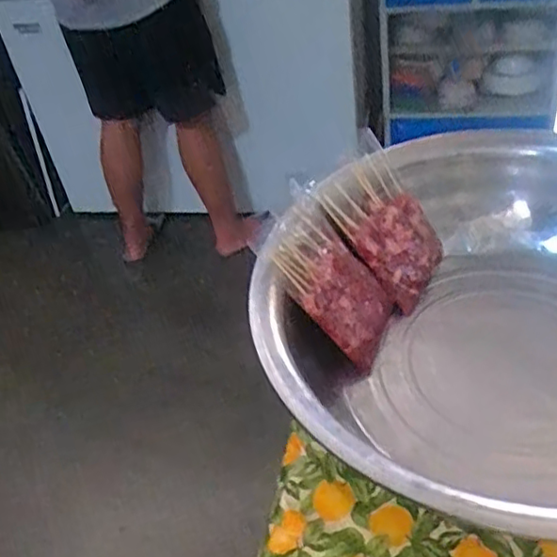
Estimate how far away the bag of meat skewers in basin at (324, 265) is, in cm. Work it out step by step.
Endpoints: (293, 181), (366, 372)
Physical size ~ 25.8 cm
Size in pixels = sqrt((366 - 293)**2 + (372 - 181)**2) = 204 px
Focal length ~ 620 px
Distance = focal length * physical size / size in pixels = 620 * 25.8 / 204 = 78.4 cm
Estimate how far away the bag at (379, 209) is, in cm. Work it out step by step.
Endpoints: (365, 127), (408, 315)
Physical size ~ 26.5 cm
Size in pixels = sqrt((408 - 365)**2 + (315 - 127)**2) = 193 px
Distance = focal length * physical size / size in pixels = 620 * 26.5 / 193 = 85.1 cm
